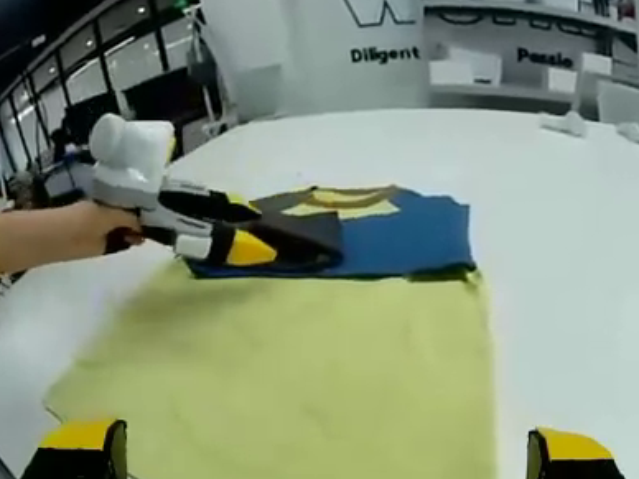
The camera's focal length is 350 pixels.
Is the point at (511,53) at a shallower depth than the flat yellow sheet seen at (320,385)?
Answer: no
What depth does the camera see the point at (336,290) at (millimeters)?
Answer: 313 millimeters
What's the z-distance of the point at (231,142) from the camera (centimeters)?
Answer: 100.2 centimeters
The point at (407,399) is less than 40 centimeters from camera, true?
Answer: yes
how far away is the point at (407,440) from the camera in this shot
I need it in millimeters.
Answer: 178 millimeters
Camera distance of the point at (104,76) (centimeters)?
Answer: 342.5 centimeters
